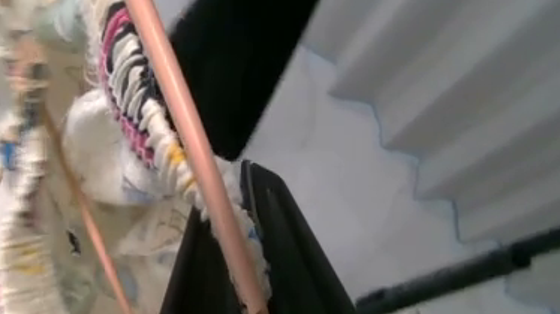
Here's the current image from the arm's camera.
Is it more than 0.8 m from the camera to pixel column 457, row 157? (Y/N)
Y.
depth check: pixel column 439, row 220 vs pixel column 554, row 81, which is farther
That's pixel column 439, row 220.
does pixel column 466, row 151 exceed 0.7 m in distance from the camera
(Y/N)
Y.
